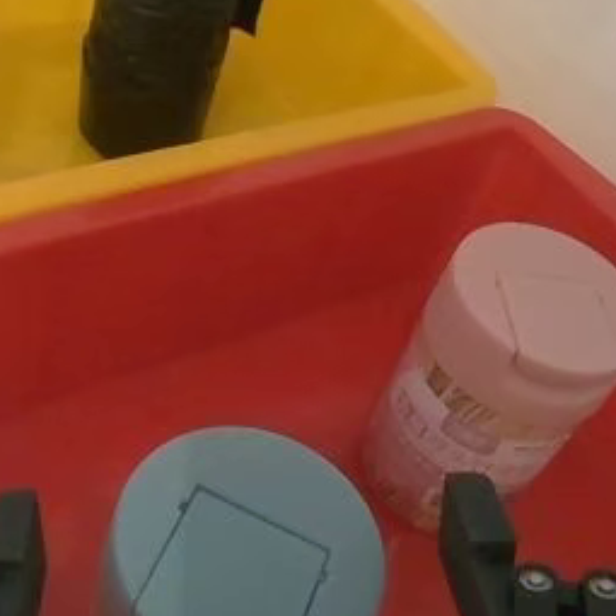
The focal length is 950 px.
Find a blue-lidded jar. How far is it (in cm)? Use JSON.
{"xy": [228, 564], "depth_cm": 16.1}
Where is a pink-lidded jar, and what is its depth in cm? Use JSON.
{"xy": [501, 363], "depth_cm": 21.5}
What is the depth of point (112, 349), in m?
0.266
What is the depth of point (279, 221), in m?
0.265
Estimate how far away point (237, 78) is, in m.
0.385
